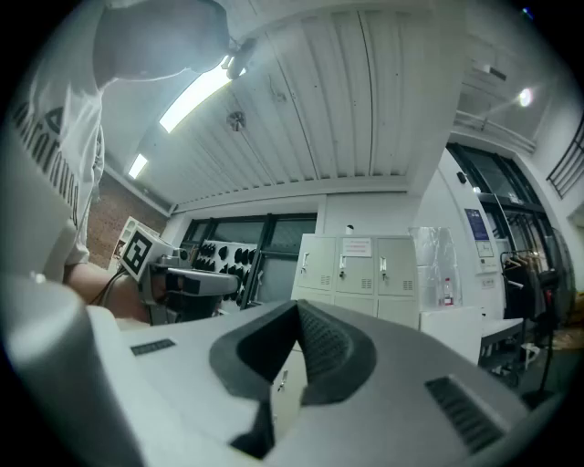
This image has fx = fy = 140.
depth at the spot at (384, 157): 137.2 centimeters
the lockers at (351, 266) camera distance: 94.5 centimeters
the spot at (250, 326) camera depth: 6.3 centimeters
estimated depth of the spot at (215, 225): 309.8 centimeters
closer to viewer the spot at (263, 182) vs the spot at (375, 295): the spot at (375, 295)
